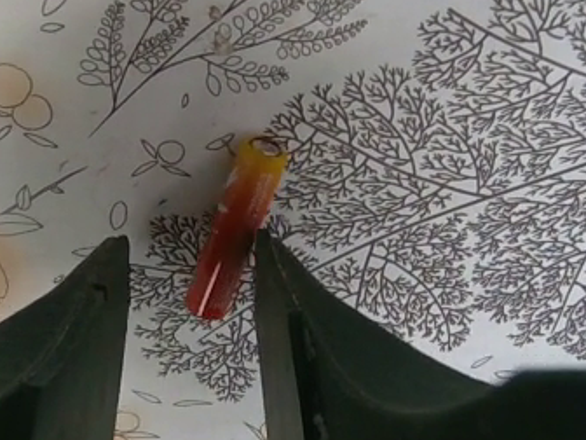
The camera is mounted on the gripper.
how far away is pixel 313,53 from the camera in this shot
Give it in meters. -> 0.137 meters
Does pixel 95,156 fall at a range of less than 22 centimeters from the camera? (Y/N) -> Y
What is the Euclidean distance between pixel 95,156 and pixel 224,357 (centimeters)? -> 6.3 centimeters
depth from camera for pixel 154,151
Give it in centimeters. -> 14.4 centimeters
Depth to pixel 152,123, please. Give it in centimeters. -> 14.1 centimeters
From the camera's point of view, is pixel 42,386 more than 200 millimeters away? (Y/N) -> N
